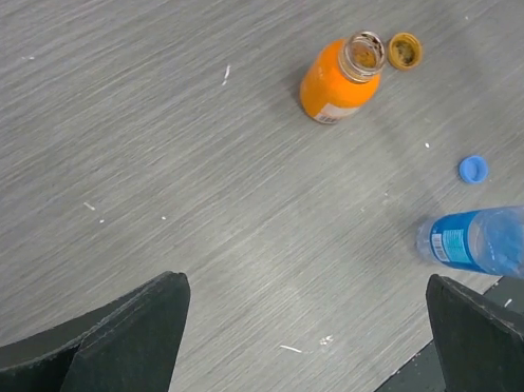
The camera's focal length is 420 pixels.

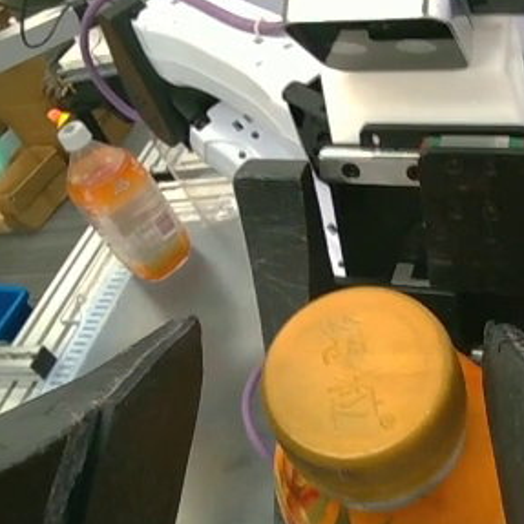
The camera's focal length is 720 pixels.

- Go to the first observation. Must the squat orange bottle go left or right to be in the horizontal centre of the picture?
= left
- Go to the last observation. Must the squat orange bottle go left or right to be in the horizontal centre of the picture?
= right
